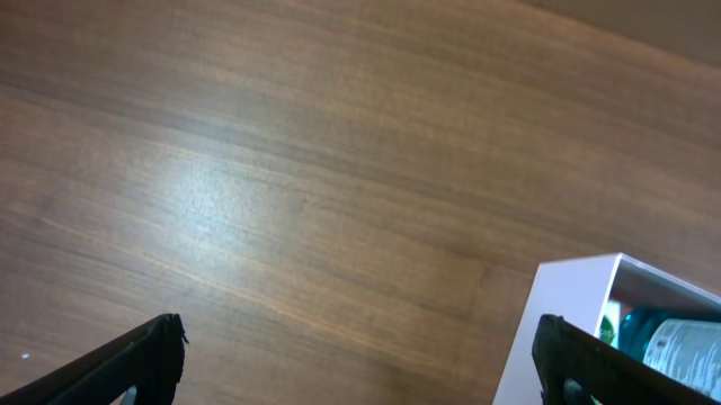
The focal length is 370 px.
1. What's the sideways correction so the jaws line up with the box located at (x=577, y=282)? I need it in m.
right 0.152 m
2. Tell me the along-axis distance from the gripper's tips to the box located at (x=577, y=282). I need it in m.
approximately 0.134 m
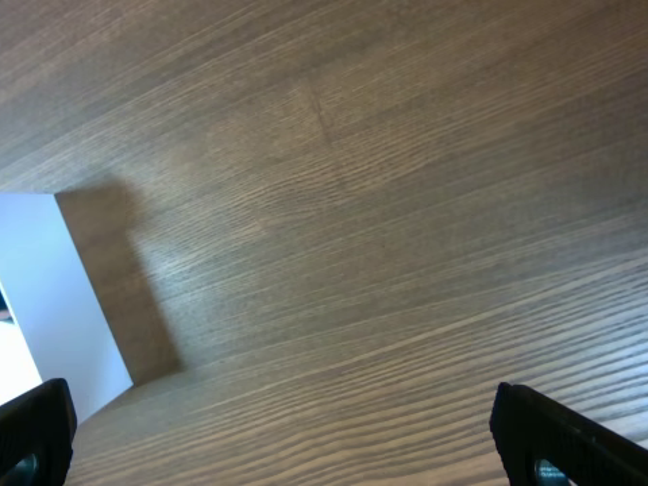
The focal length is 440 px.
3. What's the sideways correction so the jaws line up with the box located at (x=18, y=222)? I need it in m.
left 0.222 m
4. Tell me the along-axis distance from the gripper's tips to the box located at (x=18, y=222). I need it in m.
approximately 0.248 m
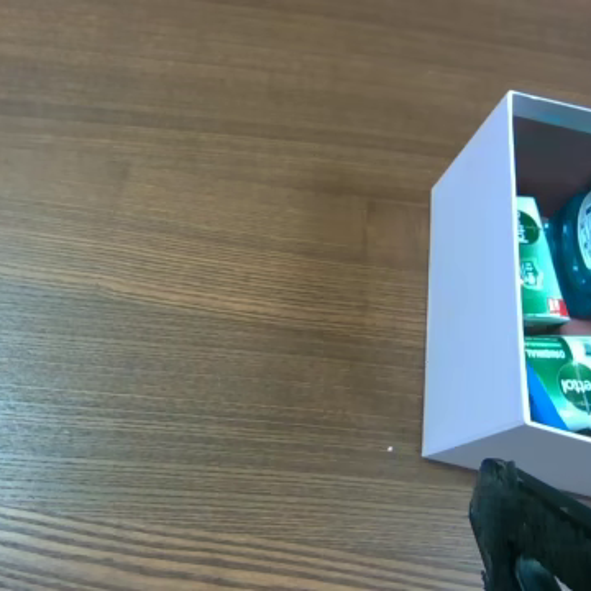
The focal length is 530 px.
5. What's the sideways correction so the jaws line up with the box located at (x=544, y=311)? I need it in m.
right 0.191 m
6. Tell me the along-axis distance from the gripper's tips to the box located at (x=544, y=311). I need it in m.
approximately 0.205 m
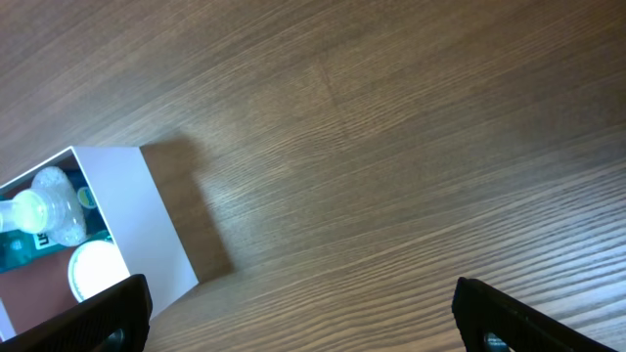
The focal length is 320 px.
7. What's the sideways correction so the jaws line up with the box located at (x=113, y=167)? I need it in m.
left 0.220 m
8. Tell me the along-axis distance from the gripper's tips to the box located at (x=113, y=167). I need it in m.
approximately 0.249 m
